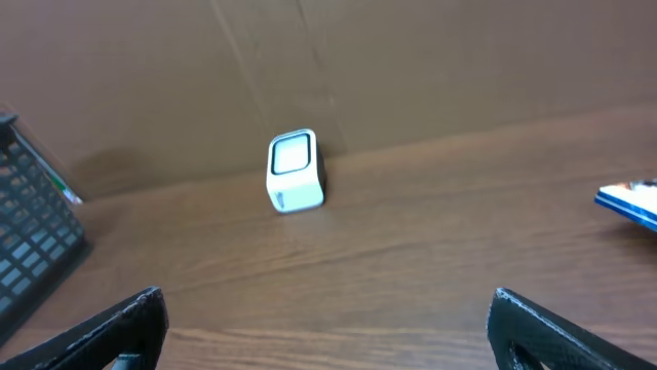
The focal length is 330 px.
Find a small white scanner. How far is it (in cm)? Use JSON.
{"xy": [295, 163], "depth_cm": 55.9}
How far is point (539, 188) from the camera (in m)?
0.436
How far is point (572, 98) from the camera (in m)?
0.538
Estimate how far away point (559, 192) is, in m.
0.420
